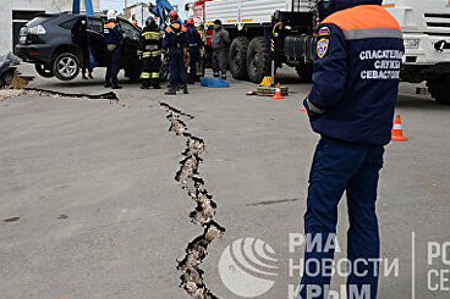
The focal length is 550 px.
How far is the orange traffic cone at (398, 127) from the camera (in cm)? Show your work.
Endpoints: (396, 114), (404, 141)
Physical span ≈ 35.6 cm
Apparent span = √((404 − 396)² + (141 − 114)²) = 28 px
Depth = focal length × physical span / apparent span = 550 × 35.6 / 28 = 699.3 cm
